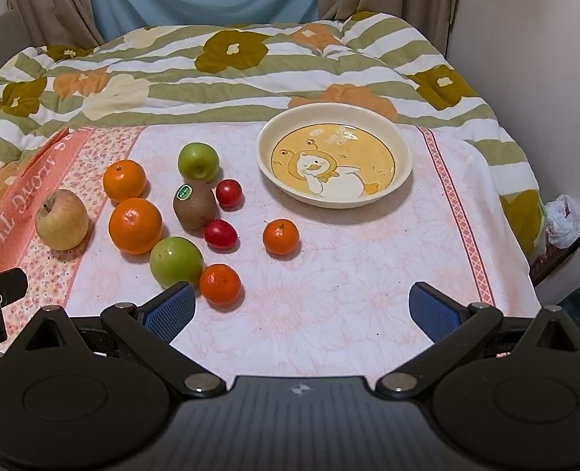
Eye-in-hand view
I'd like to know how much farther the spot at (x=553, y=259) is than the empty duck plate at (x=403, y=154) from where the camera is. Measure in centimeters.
The gap is 26.2 cm.

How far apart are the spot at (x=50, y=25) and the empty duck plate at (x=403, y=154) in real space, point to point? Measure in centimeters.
I'd say 177.5 cm.

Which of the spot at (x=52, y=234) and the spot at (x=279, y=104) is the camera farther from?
The spot at (x=279, y=104) is farther.

